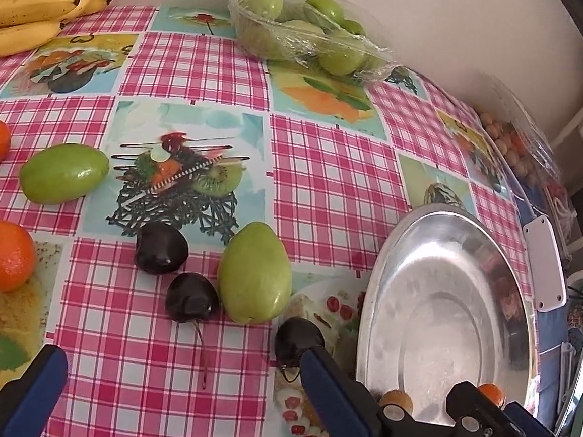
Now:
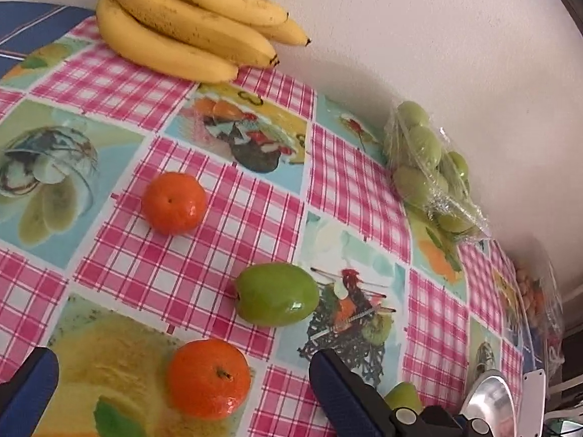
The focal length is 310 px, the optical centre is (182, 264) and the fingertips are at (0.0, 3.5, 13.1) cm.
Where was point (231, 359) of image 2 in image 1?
[1, 229]
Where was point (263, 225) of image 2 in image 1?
[71, 129]
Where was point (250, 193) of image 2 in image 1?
[61, 109]
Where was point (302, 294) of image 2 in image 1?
[71, 162]
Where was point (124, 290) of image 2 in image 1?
out of view
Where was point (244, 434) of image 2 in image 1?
[57, 306]
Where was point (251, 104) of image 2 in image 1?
[81, 43]
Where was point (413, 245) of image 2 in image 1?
[274, 92]
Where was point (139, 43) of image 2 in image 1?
out of view
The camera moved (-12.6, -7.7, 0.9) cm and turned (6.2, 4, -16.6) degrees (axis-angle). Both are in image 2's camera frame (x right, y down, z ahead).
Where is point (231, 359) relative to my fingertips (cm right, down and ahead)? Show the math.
Same point in image 1: (1, 229)
Lens distortion: too large to triangulate
Depth ≈ 13.6 cm
Right of the camera ≈ 2.3 cm
Down from the camera ≈ 4.4 cm
From the fingertips = (right, down, depth) − fingertips = (2.3, 4.4, 13.6) − (0.0, 3.5, 13.1) = (2.3, 0.9, 0.5) cm
Between the fingers? maybe
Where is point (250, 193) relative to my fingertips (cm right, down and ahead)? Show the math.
Same point in image 1: (61, 109)
Lens distortion: too large to triangulate
Depth ≈ 21.6 cm
Right of the camera ≈ 4.9 cm
Down from the camera ≈ -5.1 cm
From the fingertips = (right, down, depth) − fingertips = (4.9, -5.1, 21.6) − (0.0, 3.5, 13.1) = (4.9, -8.6, 8.5) cm
Between the fingers? no
